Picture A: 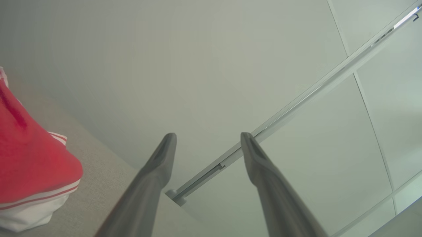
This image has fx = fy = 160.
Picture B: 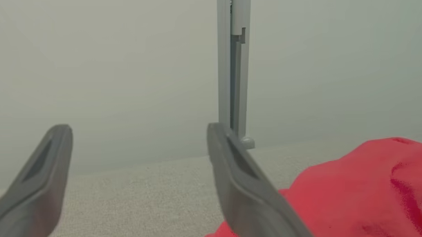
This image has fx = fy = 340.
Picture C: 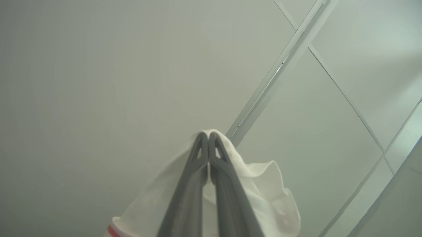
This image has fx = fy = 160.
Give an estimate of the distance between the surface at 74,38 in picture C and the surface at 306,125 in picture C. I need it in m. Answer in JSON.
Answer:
{"answer_m": 0.821}
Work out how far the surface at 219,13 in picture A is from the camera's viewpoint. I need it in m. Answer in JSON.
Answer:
{"answer_m": 0.563}
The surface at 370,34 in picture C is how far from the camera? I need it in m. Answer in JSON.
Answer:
{"answer_m": 0.625}
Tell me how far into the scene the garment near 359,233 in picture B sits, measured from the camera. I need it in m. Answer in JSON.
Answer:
{"answer_m": 0.262}
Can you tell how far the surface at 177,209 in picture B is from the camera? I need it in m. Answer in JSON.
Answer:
{"answer_m": 0.366}
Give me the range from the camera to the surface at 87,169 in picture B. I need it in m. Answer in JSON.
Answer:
{"answer_m": 0.710}
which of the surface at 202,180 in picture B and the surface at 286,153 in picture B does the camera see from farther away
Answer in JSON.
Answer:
{"answer": "surface at 286,153 in picture B"}
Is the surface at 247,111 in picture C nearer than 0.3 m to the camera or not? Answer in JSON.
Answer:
{"answer": false}
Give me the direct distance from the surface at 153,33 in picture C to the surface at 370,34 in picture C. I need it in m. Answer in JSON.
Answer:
{"answer_m": 0.850}
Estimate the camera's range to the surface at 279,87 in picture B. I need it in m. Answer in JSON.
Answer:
{"answer_m": 0.822}
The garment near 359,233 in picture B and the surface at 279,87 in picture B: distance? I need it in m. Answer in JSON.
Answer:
{"answer_m": 0.582}
